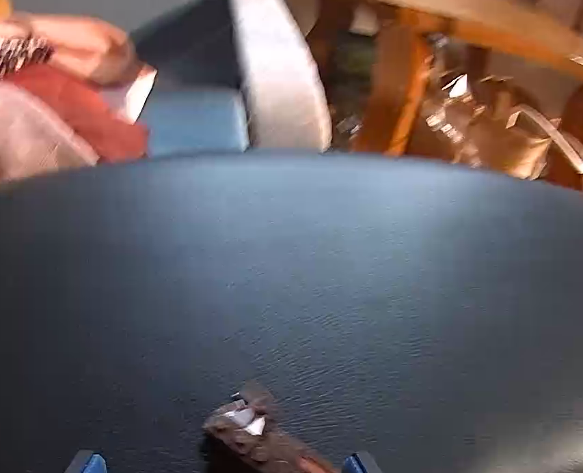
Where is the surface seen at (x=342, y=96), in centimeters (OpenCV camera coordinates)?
(12.1, -31.9, 91.0)

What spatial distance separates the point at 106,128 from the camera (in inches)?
14.47

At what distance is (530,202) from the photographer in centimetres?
26.7

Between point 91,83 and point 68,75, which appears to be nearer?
point 68,75

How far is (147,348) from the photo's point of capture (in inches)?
6.71

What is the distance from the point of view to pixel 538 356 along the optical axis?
0.187 metres

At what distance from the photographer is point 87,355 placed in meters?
0.166

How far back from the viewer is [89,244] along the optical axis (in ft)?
0.681

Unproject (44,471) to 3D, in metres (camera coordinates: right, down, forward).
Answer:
(-0.099, 0.092, 0.128)

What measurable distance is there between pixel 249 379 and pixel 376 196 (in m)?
0.135

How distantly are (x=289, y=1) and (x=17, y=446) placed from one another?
3.399ft

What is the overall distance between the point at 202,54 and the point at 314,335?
635mm

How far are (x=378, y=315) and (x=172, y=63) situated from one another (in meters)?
0.640

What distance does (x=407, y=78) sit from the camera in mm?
577

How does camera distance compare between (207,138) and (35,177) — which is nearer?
(35,177)

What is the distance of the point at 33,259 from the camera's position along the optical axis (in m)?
0.200

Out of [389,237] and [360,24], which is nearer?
[389,237]
